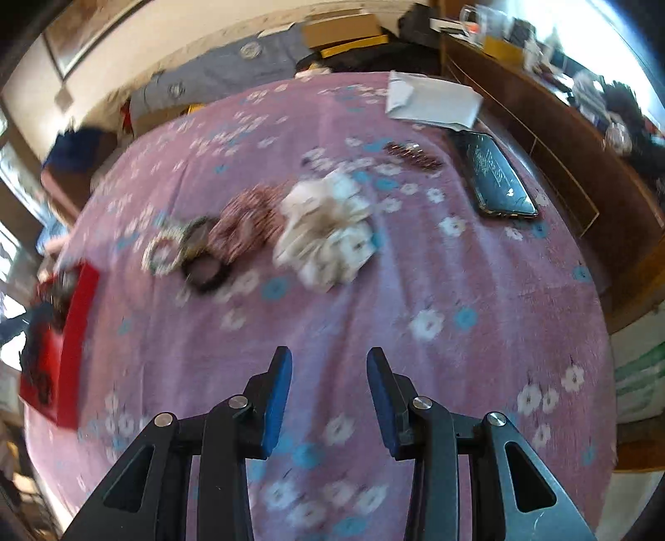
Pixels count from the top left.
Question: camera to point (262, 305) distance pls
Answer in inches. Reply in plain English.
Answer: 7.9 inches from the camera.

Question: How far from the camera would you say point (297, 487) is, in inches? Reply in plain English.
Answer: It's roughly 5.3 inches from the lens.

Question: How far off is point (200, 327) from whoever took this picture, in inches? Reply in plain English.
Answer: Maybe 7.9 inches.

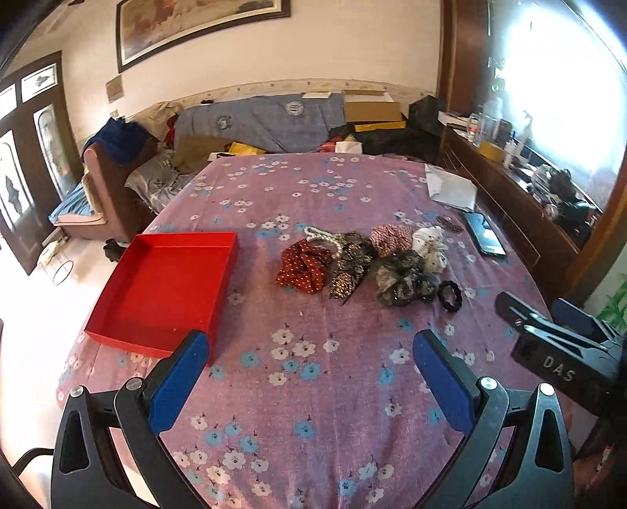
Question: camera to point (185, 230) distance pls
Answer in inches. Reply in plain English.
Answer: 18.7 inches from the camera.

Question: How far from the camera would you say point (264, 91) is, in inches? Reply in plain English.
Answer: It's roughly 62.1 inches from the lens.

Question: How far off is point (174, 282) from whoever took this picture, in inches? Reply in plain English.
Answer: Maybe 14.3 inches.

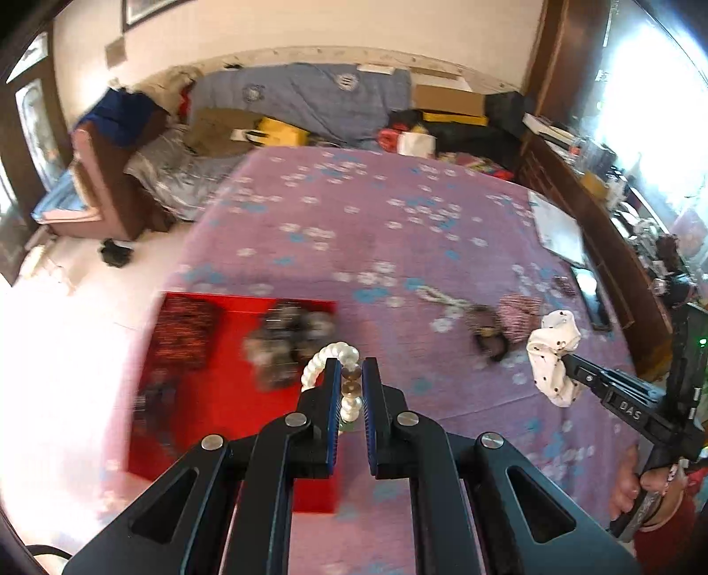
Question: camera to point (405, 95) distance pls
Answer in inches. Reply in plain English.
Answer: 46.9 inches from the camera.

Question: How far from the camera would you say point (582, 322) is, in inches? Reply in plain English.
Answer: It's roughly 14.8 inches from the lens.

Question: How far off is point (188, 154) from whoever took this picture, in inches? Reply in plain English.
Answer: Maybe 49.3 inches.

